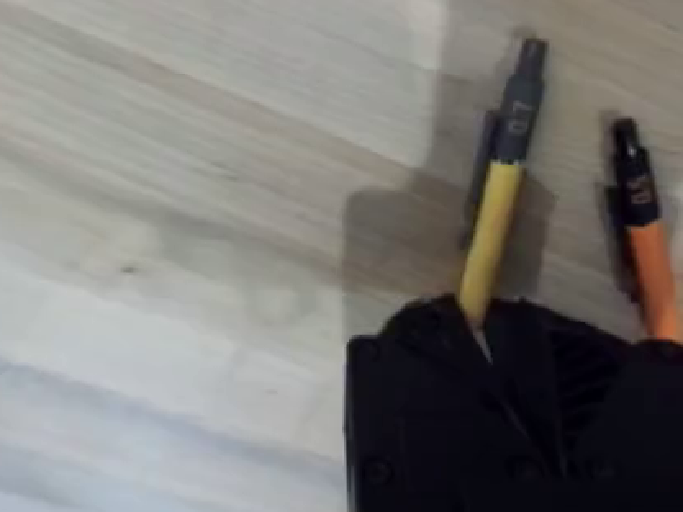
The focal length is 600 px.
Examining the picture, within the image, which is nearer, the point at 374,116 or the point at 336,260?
the point at 374,116

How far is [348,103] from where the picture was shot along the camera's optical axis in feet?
0.579

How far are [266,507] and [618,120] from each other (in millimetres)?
223

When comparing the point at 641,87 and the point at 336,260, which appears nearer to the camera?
the point at 641,87

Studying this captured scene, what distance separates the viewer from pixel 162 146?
18.6 cm

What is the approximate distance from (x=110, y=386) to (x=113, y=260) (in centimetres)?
6.3

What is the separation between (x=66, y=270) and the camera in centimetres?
21.3

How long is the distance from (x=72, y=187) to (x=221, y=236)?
0.050m

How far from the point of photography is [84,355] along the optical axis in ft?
0.768

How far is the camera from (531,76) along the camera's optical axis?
0.165 metres

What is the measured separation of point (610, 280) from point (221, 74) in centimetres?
14.4

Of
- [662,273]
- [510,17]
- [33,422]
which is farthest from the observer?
[33,422]

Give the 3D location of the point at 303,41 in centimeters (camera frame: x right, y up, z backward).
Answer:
(-1.1, 6.0, -16.8)

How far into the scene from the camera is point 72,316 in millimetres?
224

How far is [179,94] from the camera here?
17.7 cm

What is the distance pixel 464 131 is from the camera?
0.179m

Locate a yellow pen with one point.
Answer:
(493, 215)

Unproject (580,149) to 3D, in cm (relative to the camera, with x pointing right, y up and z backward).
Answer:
(7.2, 3.2, -18.1)
